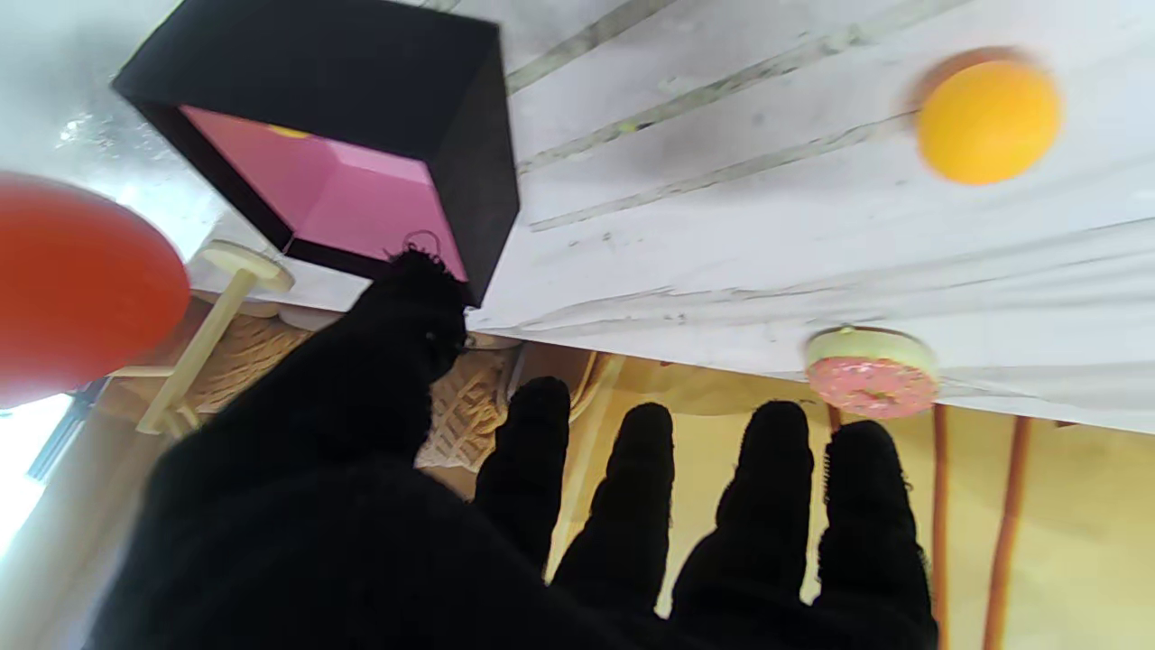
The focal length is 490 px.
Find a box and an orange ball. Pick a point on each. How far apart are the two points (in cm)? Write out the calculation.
Box: at (322, 100), depth ≈ 18.0 cm
Orange ball: at (993, 111), depth ≈ 15.4 cm
Difference in the image plane ≈ 22.6 cm
Depth difference = 18.0 − 15.4 = 2.6 cm
Distance = √(difference in the image plane² + depth difference²) = √(22.6² + 2.6²) = 22.7 cm
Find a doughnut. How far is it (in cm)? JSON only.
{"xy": [872, 376], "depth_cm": 33.7}
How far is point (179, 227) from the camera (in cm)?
46.8
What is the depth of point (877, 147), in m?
0.21
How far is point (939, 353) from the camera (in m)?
0.34
